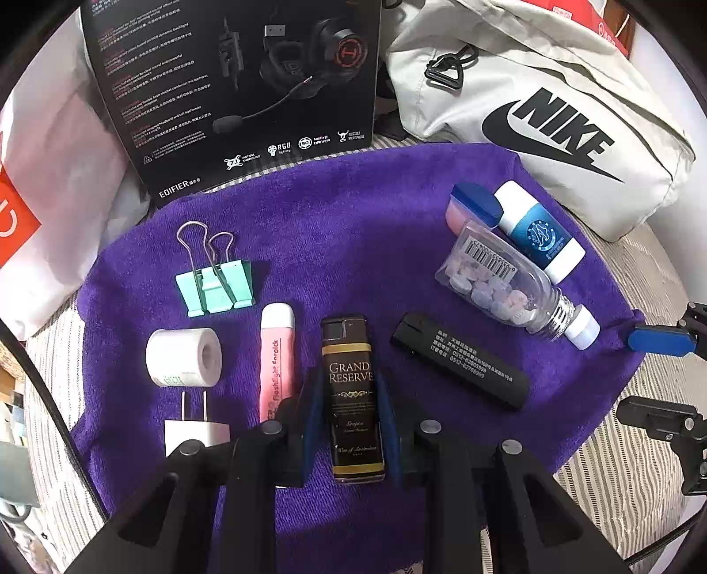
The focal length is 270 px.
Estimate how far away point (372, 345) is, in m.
0.135
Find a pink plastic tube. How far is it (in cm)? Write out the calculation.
Position in the image: (278, 358)
Endpoints: (260, 362), (295, 362)
Apparent size = 295 − 260 = 35 px
True size ≈ 1.6 cm
Depth = focal length × true size / apparent size = 270 × 1.6 / 35 = 12.3 cm
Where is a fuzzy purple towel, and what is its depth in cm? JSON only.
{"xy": [353, 230], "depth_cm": 16.8}
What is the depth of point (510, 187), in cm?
14.9
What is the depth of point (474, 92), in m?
0.153
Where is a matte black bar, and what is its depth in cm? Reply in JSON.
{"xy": [459, 360], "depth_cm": 12.0}
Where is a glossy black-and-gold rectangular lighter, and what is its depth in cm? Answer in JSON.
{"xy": [352, 397], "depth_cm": 11.3}
